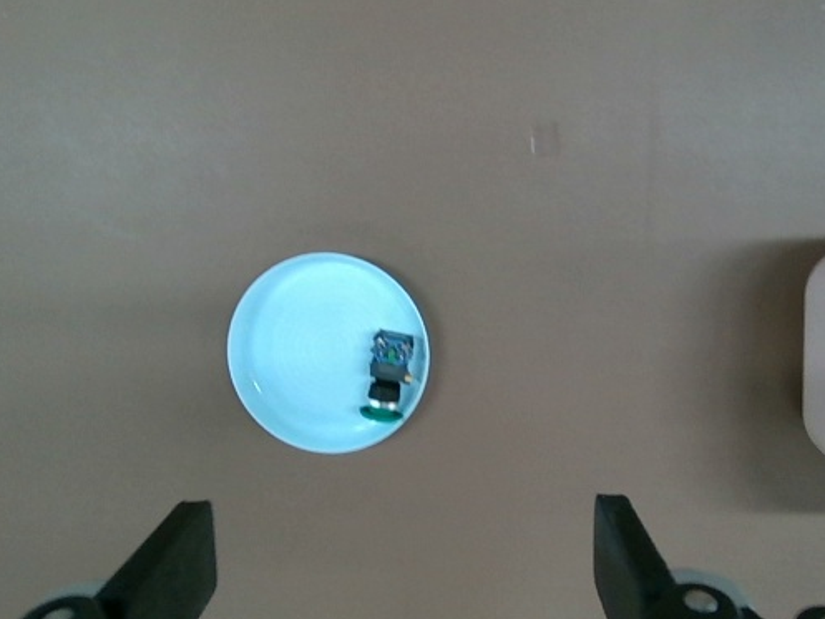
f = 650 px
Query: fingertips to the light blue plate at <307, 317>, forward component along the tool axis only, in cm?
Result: 42.9 cm from the fingertips.
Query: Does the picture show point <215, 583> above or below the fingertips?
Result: Point <215, 583> appears below the fingertips in the picture.
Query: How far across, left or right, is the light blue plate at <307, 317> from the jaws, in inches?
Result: Best guess: 4.7 in left.
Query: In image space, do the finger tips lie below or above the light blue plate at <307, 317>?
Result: The finger tips appear below the light blue plate at <307, 317> in the image.
